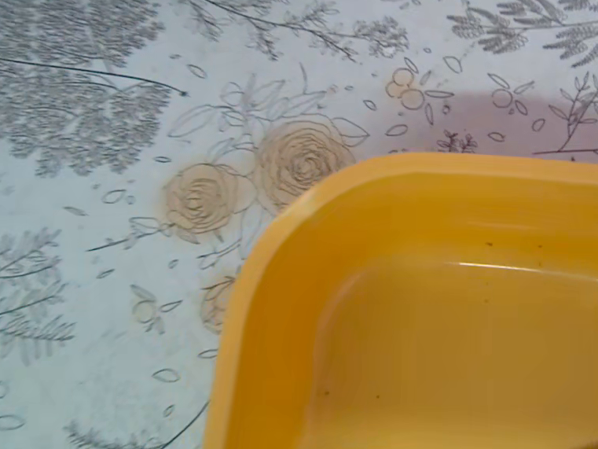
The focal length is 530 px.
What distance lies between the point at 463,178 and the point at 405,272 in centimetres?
6.1

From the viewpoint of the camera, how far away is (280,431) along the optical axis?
0.17 metres

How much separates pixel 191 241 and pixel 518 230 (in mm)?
121

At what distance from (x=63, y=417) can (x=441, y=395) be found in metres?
0.13

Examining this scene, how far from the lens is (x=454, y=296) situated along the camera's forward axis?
7.33 inches

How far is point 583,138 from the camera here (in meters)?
0.20

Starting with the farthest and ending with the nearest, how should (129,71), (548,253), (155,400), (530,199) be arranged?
(129,71), (155,400), (548,253), (530,199)

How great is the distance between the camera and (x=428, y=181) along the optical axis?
0.14 m

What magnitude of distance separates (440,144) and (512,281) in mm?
58

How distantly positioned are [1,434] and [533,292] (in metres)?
0.19

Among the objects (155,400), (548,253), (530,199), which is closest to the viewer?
(530,199)

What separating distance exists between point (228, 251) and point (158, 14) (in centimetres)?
10.1

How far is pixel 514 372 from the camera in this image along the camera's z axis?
0.586 feet

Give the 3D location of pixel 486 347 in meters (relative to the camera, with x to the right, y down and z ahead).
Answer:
(0.068, 0.041, 0.181)

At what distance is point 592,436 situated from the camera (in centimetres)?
17.1

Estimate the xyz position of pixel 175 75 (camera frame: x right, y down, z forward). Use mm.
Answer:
(-48, -58, 226)

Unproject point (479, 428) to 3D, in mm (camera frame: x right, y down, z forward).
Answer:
(63, 66, 177)

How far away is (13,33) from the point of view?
0.24 m

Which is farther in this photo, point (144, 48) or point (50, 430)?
point (144, 48)

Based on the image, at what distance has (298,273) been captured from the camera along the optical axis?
15.6 cm

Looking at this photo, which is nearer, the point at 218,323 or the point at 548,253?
the point at 548,253

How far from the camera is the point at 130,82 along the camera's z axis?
229 millimetres

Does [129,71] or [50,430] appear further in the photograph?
[129,71]
